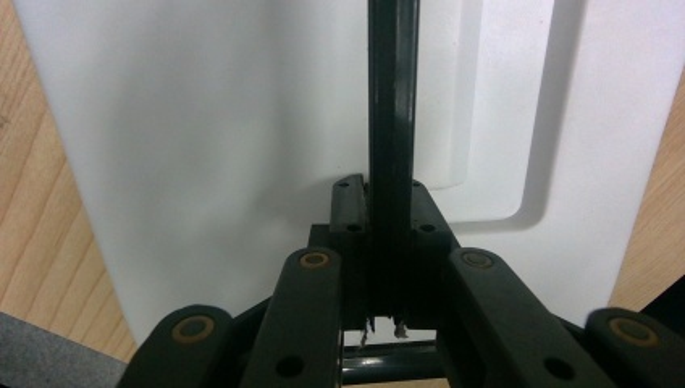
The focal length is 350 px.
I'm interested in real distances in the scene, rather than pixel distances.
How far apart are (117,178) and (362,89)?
0.079m

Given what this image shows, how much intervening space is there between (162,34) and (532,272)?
13.9 cm

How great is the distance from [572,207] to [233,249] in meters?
0.113

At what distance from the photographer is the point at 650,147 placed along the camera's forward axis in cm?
10.7

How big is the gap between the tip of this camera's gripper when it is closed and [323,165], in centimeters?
2.3

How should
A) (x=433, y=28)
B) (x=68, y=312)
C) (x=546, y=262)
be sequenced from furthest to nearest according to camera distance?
1. (x=68, y=312)
2. (x=546, y=262)
3. (x=433, y=28)

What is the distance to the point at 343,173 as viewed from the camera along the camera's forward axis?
10.9 centimetres

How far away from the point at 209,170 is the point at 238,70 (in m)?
0.031

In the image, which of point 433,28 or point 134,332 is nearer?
point 433,28

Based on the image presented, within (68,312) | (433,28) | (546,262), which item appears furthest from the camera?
(68,312)

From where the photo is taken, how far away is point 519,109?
10.6 cm

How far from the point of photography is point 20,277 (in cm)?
14.5

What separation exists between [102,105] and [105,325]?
109mm

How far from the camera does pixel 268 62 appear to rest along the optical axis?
98 mm

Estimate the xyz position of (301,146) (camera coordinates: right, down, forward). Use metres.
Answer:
(-0.013, -0.015, 0.109)

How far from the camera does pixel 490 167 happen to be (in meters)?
0.112

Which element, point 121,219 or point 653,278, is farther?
point 653,278

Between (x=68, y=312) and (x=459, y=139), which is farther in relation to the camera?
(x=68, y=312)

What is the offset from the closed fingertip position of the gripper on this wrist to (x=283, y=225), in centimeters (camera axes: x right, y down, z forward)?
(-3.0, 0.3, 0.5)

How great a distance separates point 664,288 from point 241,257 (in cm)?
19.0

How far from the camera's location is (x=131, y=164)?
104 mm

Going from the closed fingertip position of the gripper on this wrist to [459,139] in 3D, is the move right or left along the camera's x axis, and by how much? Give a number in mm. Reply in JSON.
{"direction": "right", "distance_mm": 27}

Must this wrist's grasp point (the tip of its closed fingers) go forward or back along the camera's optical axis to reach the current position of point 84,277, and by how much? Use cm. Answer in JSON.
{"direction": "forward", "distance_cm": 3.3}

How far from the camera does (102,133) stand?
0.101 metres

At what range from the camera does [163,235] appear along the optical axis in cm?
11.3

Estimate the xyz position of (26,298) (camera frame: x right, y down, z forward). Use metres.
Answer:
(-0.135, 0.045, 0.149)

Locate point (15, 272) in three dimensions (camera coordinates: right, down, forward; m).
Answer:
(-0.136, 0.032, 0.144)
